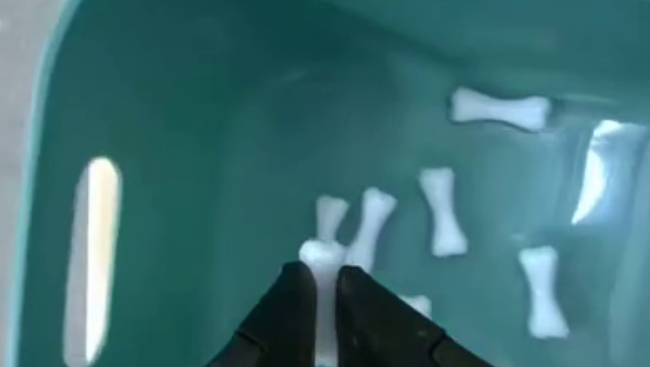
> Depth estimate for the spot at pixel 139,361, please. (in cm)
13.6
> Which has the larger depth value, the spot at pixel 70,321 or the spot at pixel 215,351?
spot at pixel 215,351
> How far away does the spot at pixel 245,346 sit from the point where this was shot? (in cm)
7.0
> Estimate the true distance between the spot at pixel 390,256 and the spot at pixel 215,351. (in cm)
6.3
